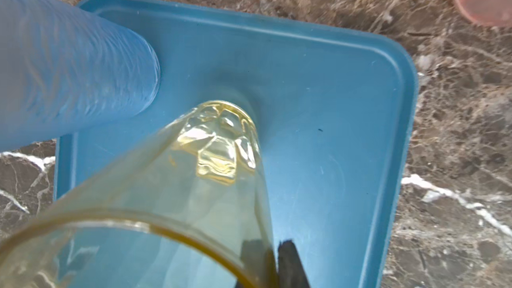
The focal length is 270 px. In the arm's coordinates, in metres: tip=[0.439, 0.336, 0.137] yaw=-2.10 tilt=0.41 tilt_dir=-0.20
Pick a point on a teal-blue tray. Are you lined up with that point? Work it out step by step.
Teal-blue tray: pixel (324, 84)
Where the gripper would land: (290, 162)
Gap right in the image ≈ 0.026 m
Gap up in the image ≈ 0.057 m
Image right, in the arm's axes = (cos(yaw), sin(yaw)) = (cos(-2.10), sin(-2.10)) = (-0.505, -0.863)
Image up, in the arm's axes = (-sin(yaw), cos(yaw)) = (0.863, -0.505)
Move = gap right × image right + gap up × image up = 0.026 × (-0.505, -0.863) + 0.057 × (0.863, -0.505) = (0.036, -0.051) m
Target = tip + move = (0.439, 0.336) + (0.036, -0.051) = (0.475, 0.285) m
Distance to move = √(0.036² + (-0.051)²) = 0.062 m
Lined up (within 0.02 m)? 0.062 ≥ 0.02, so no
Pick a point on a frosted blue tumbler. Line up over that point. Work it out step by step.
Frosted blue tumbler: pixel (13, 71)
Where the gripper would land: (290, 162)
Gap right in the image ≈ -0.097 m
Gap up in the image ≈ 0.064 m
Image right, in the arm's axes = (cos(yaw), sin(yaw)) = (cos(-2.10), sin(-2.10)) = (-0.505, -0.863)
Image up, in the arm's axes = (-sin(yaw), cos(yaw)) = (0.863, -0.505)
Move = gap right × image right + gap up × image up = -0.097 × (-0.505, -0.863) + 0.064 × (0.863, -0.505) = (0.104, 0.051) m
Target = tip + move = (0.439, 0.336) + (0.104, 0.051) = (0.543, 0.387) m
Distance to move = √(0.104² + 0.051²) = 0.116 m
Lined up already (within 0.02 m)? 0.116 ≥ 0.02, so no
